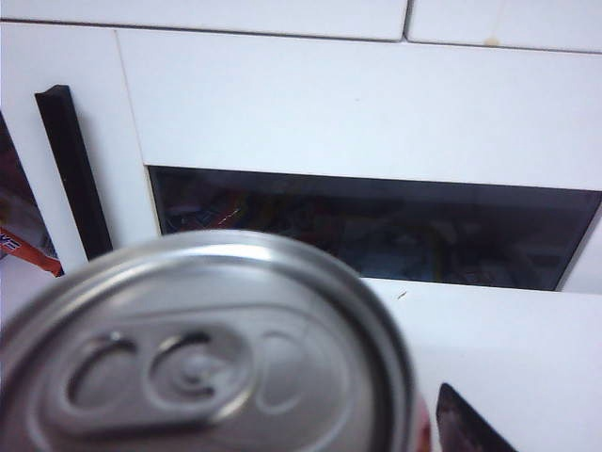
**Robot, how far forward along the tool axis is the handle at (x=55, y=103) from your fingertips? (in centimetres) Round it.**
13

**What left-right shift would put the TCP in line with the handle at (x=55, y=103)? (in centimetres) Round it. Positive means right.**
-11

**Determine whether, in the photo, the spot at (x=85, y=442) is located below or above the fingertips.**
below

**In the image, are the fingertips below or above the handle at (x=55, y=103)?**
below

